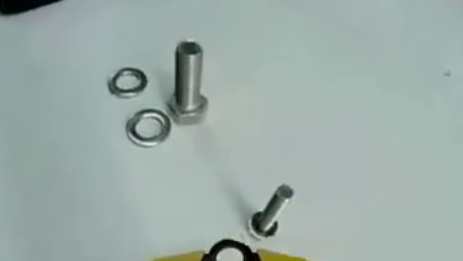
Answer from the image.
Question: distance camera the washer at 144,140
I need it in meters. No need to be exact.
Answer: The estimated depth of the washer at 144,140 from the camera is 0.23 meters.

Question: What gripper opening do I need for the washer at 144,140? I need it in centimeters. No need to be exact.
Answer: A gripper closing on the washer at 144,140 needs an opening of about 4 centimeters.

